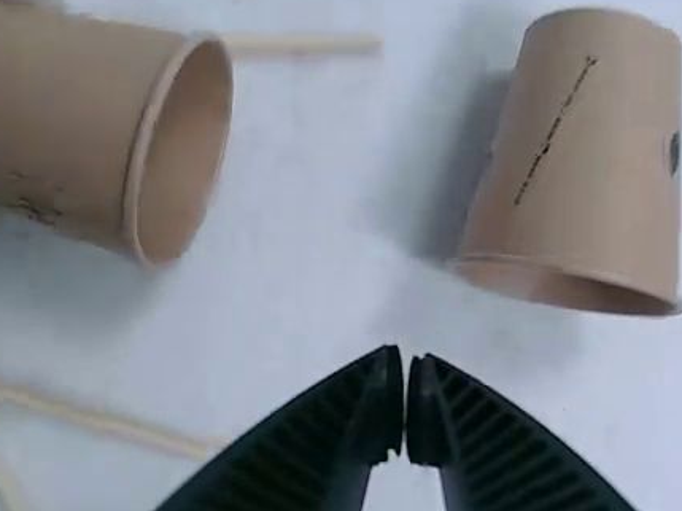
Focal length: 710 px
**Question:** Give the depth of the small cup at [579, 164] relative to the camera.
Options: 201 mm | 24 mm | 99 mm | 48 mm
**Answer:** 201 mm

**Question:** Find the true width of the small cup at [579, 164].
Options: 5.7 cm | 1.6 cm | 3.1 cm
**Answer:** 5.7 cm

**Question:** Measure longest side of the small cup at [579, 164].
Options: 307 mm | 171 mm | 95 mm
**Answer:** 95 mm

